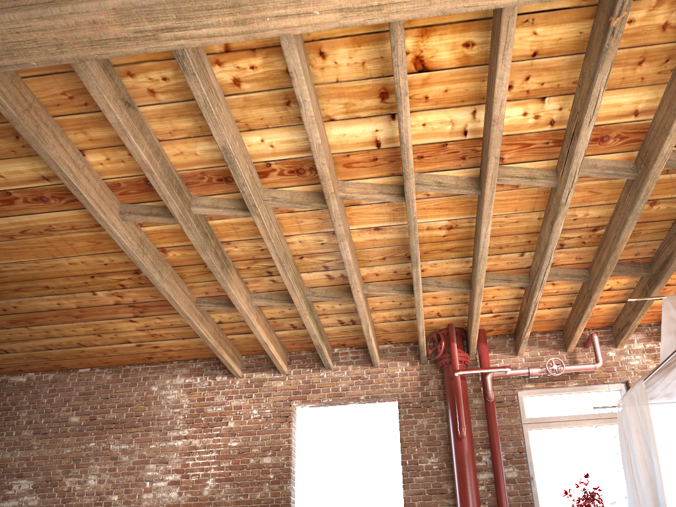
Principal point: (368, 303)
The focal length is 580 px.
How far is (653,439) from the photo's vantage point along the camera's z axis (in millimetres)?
4573

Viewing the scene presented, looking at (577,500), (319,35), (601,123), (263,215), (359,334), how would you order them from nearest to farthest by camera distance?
(319,35) < (601,123) < (263,215) < (577,500) < (359,334)

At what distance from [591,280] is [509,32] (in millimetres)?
3294

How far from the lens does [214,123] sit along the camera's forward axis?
11.8 feet

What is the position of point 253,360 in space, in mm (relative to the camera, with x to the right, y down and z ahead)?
(-1456, 729, 7461)

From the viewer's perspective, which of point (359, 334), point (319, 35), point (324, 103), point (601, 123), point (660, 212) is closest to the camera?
point (319, 35)

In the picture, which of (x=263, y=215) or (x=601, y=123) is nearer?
(x=601, y=123)

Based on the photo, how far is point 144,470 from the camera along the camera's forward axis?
23.1 ft

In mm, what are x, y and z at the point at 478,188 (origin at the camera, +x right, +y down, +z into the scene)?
(855, -890, 4494)

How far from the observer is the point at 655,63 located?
143 inches

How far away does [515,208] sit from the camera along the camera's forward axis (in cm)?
491

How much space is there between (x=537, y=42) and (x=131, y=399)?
20.6 ft

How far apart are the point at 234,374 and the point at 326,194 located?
374 cm

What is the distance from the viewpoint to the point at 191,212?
459 cm

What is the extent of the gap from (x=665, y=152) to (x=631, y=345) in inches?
140

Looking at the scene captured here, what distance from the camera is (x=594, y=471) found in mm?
6520

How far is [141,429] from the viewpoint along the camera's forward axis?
7.25 metres

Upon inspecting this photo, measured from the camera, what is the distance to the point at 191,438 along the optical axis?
280 inches

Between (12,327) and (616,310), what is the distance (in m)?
6.86

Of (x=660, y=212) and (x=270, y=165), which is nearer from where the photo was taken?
(x=270, y=165)

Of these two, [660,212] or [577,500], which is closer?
[660,212]

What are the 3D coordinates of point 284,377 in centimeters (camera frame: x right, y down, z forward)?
(-103, 93, 731)

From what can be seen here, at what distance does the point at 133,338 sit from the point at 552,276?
15.7ft
